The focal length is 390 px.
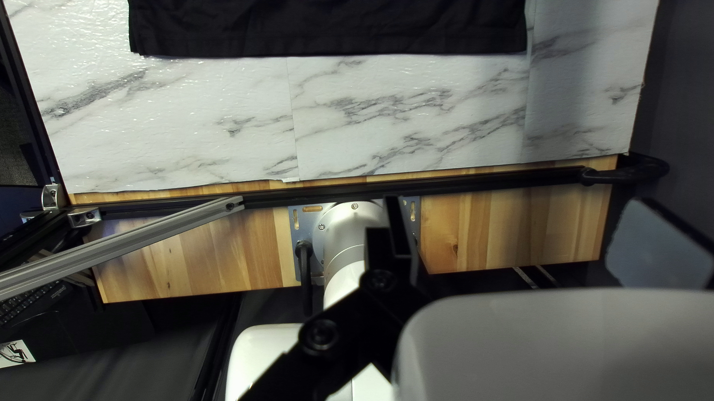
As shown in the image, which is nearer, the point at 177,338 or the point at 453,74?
the point at 453,74

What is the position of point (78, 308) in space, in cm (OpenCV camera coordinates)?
(-53.9, 21.3, 78.9)

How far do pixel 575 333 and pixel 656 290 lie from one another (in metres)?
0.03

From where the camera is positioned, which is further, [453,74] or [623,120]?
[623,120]

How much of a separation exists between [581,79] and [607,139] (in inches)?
3.81

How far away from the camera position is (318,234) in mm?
564

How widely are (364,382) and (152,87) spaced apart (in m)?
0.42

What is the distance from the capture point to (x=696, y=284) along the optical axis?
0.365 feet

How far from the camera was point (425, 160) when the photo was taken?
536 millimetres

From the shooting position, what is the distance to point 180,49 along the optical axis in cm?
46.3

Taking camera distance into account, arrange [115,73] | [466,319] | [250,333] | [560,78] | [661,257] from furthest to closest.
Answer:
[560,78] → [115,73] → [250,333] → [661,257] → [466,319]

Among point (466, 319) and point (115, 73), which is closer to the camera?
point (466, 319)

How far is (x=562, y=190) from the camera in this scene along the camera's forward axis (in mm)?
565

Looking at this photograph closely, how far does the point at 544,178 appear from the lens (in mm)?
546

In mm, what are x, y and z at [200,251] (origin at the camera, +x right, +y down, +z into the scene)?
(-211, 71, 570)

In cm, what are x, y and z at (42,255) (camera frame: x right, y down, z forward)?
(-35.3, 6.2, 45.7)

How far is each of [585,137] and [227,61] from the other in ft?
1.59

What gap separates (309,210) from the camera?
55.1cm

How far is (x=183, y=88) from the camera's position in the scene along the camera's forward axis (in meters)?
0.48

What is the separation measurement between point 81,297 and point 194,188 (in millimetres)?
254

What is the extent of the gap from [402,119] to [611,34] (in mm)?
279

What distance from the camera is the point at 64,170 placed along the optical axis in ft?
1.67

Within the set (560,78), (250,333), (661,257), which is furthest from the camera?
(560,78)
